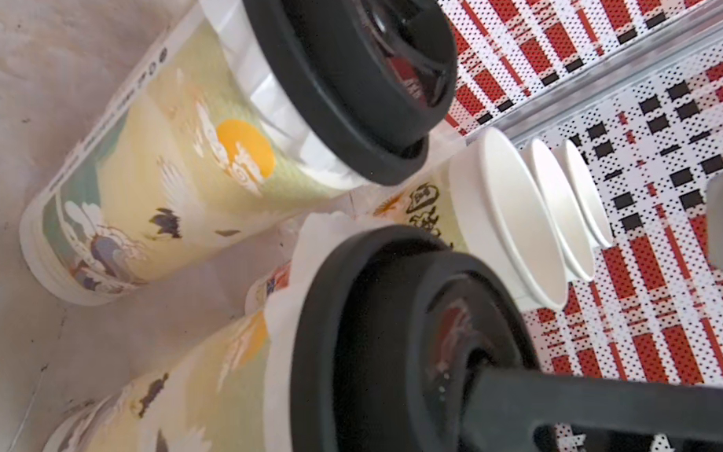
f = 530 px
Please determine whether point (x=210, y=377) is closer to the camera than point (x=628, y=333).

Yep.

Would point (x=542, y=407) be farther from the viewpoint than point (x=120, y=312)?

Nope.

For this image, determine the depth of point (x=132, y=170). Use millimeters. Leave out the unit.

170

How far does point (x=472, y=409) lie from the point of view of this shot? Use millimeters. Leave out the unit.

117

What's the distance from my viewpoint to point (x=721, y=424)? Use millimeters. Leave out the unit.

108

